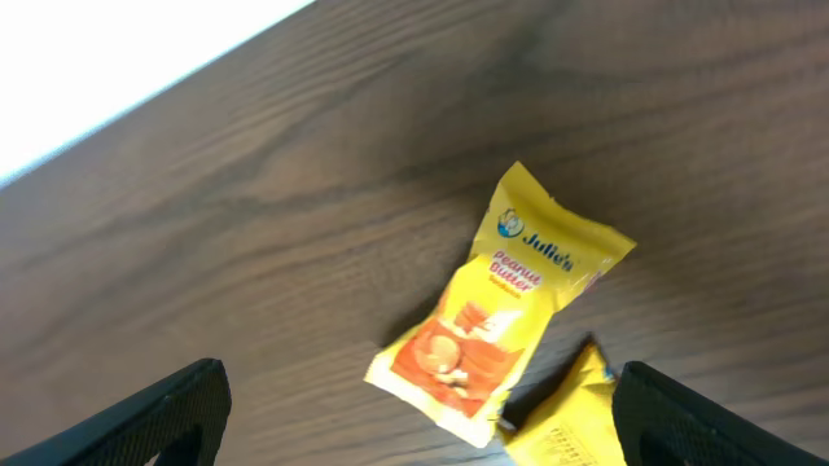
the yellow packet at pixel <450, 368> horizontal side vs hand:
right
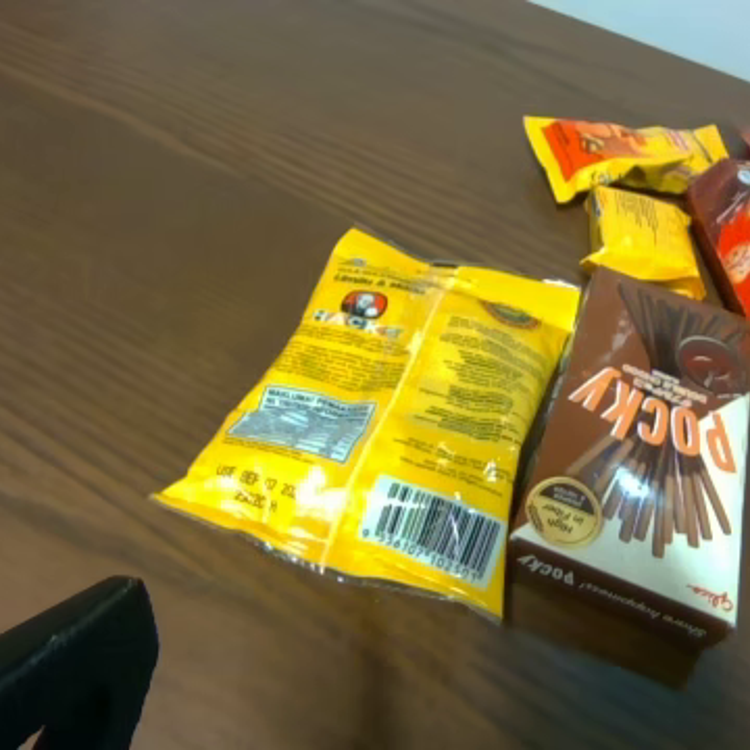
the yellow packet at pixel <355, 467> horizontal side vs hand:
left
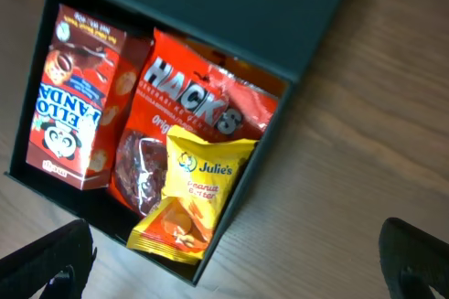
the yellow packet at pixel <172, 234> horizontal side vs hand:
left
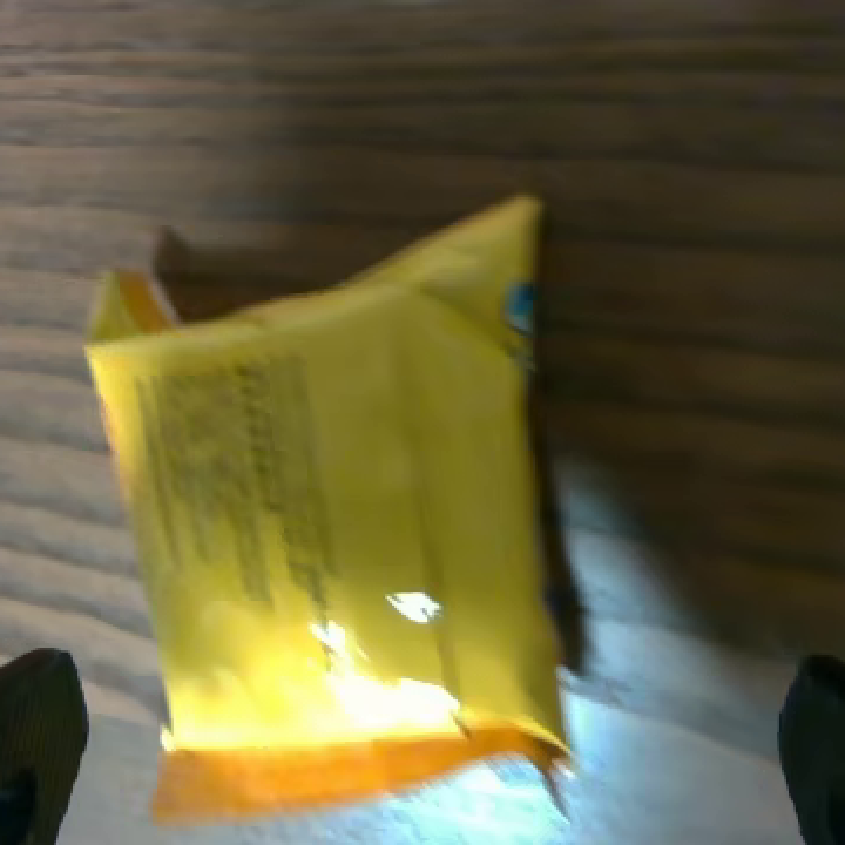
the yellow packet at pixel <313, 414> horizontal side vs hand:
left
